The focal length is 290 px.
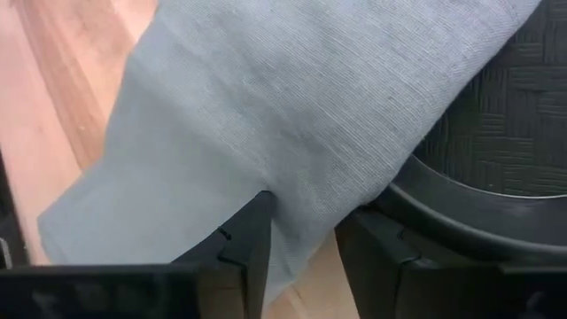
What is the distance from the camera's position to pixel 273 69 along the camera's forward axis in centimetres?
10.1

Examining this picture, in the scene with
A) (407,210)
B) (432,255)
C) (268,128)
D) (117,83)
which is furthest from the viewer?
(117,83)

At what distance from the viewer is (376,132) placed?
0.086 m

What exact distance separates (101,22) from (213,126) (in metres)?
0.147

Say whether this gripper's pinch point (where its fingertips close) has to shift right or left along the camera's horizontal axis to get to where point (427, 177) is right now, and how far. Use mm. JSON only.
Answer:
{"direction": "right", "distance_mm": 37}

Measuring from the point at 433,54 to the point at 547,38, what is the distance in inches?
1.67

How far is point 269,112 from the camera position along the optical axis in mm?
104

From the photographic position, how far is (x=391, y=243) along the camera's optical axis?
0.068 m

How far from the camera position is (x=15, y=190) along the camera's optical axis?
0.201 m

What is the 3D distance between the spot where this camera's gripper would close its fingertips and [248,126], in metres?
0.039

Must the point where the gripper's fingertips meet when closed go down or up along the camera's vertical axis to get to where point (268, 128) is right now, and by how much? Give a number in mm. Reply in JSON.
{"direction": "up", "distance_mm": 30}

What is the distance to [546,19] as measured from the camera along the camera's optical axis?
93mm

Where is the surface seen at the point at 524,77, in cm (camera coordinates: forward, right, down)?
(9.3, 7.9, -2.7)

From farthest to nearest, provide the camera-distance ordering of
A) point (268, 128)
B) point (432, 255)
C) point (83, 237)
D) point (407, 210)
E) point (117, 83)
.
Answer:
point (117, 83) > point (83, 237) > point (268, 128) > point (407, 210) > point (432, 255)

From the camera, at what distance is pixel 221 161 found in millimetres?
118

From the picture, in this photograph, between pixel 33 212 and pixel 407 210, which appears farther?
pixel 33 212

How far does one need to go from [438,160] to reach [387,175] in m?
0.026

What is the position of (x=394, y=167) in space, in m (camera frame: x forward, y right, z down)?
(0.085, 0.033, 0.002)

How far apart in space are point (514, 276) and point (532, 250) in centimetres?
5.1

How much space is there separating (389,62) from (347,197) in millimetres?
43

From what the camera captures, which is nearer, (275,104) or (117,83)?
(275,104)

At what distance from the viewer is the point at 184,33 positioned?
0.403ft

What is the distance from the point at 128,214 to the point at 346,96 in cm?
11.9

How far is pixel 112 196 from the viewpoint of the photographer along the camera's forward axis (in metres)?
0.148

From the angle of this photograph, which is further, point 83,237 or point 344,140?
point 83,237

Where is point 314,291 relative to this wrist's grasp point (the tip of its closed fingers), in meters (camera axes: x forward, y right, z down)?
(0.009, 0.003, 0.036)

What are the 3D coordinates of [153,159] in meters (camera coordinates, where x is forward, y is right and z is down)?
(0.140, -0.063, 0.000)
